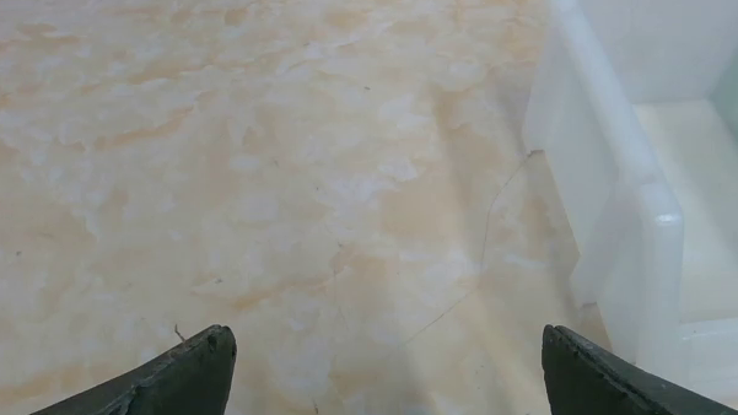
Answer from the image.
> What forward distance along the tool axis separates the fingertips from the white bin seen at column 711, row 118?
The forward offset of the white bin from the gripper's fingertips along the approach axis is 16 centimetres.
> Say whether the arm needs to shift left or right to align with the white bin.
The white bin is positioned to the gripper's right.
